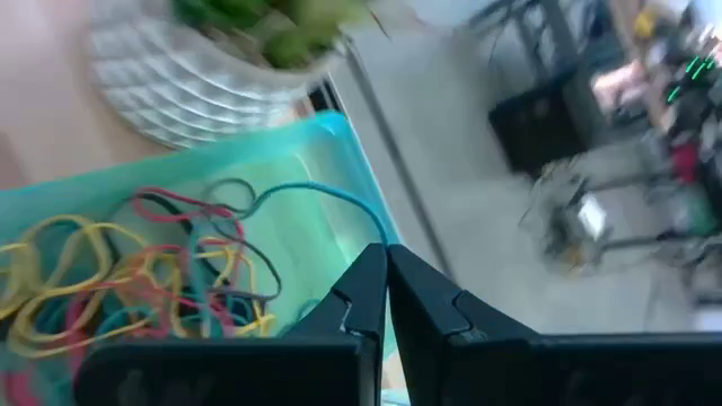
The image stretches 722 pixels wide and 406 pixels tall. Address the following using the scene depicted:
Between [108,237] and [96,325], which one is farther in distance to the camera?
[108,237]

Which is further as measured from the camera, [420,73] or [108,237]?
[420,73]

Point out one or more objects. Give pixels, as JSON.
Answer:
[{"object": "thin teal rubber band", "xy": [310, 185]}]

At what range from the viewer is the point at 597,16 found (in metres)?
2.425

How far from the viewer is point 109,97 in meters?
0.232

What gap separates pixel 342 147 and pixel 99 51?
0.177m

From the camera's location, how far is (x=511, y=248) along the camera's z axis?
2272 mm

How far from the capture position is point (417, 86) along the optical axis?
6.669ft

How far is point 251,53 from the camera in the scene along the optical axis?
0.185m

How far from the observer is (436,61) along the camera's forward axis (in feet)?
7.269

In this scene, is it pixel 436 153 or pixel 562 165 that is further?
pixel 562 165

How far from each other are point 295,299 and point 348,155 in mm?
129

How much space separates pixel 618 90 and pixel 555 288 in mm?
1388

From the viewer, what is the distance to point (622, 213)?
355.1 centimetres

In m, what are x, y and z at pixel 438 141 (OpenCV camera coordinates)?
(0.436, -0.329, 2.039)

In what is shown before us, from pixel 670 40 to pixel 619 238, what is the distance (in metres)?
1.776

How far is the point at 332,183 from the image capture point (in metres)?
0.352

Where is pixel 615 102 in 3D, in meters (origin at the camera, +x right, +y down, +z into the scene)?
(1.720, -0.665, 2.450)
